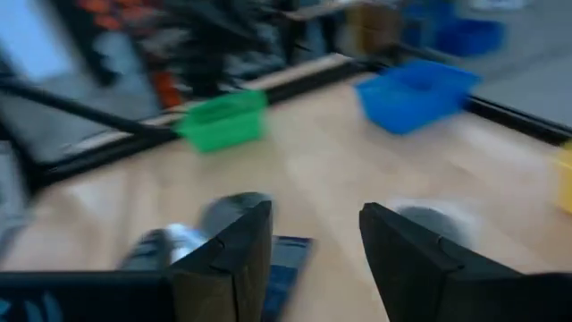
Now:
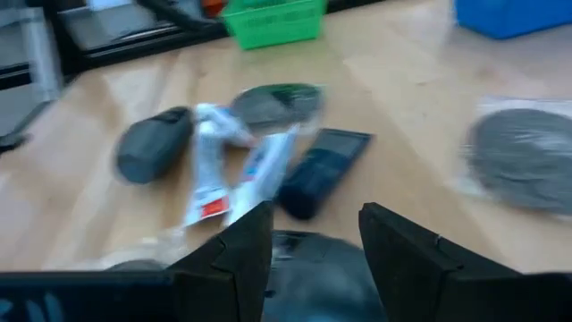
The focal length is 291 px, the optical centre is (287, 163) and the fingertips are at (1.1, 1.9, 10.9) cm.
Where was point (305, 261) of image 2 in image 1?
out of view
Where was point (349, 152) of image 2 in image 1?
[296, 264]
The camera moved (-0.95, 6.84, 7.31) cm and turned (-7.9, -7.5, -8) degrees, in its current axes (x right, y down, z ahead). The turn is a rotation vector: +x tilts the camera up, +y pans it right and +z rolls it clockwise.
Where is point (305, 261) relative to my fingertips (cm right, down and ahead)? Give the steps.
Same point in image 1: out of view, so can't triangulate
Estimated depth ≈ 12.8 cm
Right of the camera = (x − centre x) × depth ÷ focal length = (305 − 287) × 12.8 ÷ 291 = 0.8 cm
Down from the camera = (y − centre y) × depth ÷ focal length = (261 − 163) × 12.8 ÷ 291 = 4.3 cm
From the fingertips = (right, down, depth) − fingertips = (0.8, 4.3, 12.8) − (1.1, 1.9, 10.9) = (-0.3, 2.4, 1.9) cm
Between the fingers? no
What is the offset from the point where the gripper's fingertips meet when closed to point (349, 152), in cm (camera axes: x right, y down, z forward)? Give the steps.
Same point in image 1: (296, 264)
Lens distortion: small
Without the rotation = (296, 264) rotated by (7.9, 7.5, 8) degrees = (322, 225)
Disparity in y = 225 − 152 = 73 px
Pixels from centre = 225 − 163 = 62 px
Depth = (focal length × move down − pixels from centre × move ahead) ÷ disparity = (291 × 6.84 − 62 × 7.31) ÷ 73 = (1990.44 − 453.22) ÷ 73 = 1537.22 ÷ 73 = 21.1 cm
Right of the camera = (x − centre x) × depth ÷ focal length = (349 − 287) × 21.1 ÷ 291 = 4.5 cm
Down from the camera = (y − centre y) × depth ÷ focal length = (152 − 163) × 21.1 ÷ 291 = -0.8 cm
From the fingertips = (right, down, depth) − fingertips = (4.5, -0.8, 21.1) − (1.1, 1.9, 10.9) = (3.4, -2.7, 10.2) cm
Between the fingers? no
